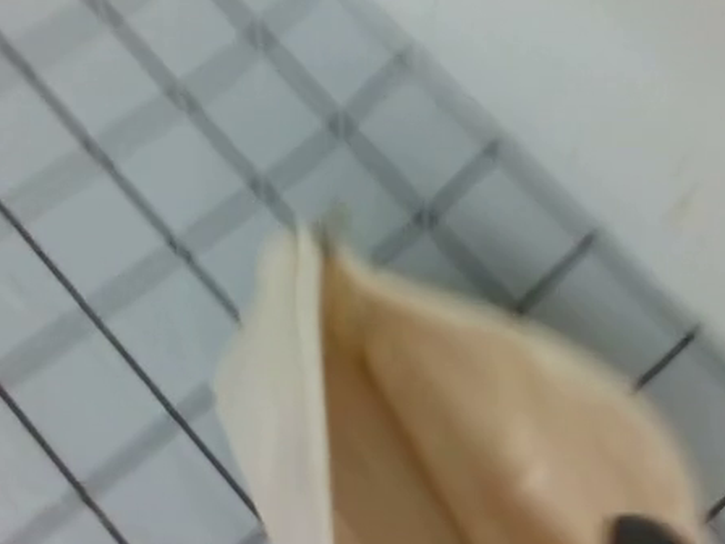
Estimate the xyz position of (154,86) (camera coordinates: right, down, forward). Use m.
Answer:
(-0.086, -0.076, 0.409)

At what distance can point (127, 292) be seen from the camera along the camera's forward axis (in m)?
0.37

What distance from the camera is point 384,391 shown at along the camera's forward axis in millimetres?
343

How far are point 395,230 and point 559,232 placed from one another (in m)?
0.07

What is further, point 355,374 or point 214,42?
point 214,42

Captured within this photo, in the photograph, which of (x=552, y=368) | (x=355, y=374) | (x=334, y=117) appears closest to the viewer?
(x=552, y=368)

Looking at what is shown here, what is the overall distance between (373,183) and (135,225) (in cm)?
9.8

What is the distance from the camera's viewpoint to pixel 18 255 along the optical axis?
0.37 m

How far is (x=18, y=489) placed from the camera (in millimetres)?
339

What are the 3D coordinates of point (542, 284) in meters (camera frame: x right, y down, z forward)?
(0.071, 0.005, 0.390)

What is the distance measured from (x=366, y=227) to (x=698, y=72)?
139 millimetres

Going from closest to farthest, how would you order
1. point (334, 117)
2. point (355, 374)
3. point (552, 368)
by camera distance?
point (552, 368) → point (355, 374) → point (334, 117)

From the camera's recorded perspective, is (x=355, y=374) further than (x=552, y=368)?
Yes

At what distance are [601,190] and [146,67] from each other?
0.19m

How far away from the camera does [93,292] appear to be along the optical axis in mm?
371

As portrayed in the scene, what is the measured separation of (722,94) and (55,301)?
242 mm

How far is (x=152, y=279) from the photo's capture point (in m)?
0.38

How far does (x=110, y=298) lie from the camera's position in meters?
0.37

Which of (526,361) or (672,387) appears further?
(672,387)

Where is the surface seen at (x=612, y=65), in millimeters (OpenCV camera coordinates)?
(84, -69, 341)

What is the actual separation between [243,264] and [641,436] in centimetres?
17.7

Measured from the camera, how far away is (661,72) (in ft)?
1.07

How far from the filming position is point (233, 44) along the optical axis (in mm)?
420
